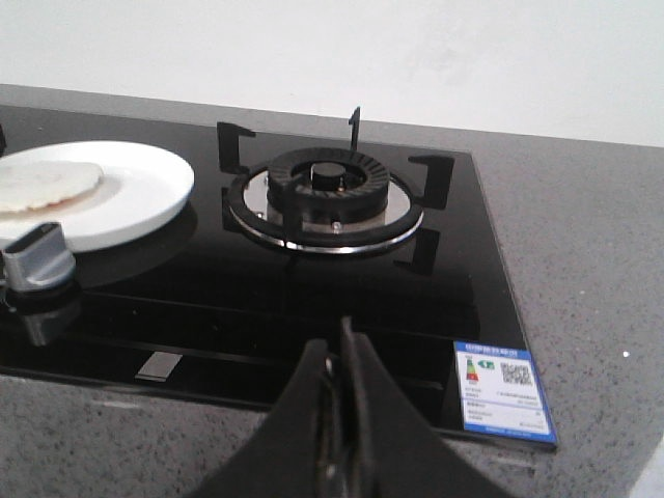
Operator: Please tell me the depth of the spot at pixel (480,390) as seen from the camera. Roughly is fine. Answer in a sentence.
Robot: That's 29 cm.
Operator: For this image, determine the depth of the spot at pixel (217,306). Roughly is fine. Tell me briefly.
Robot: About 34 cm from the camera.
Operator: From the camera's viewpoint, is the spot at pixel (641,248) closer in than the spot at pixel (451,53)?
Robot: Yep.
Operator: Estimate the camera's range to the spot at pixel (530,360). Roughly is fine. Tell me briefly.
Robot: Depth: 31 cm.
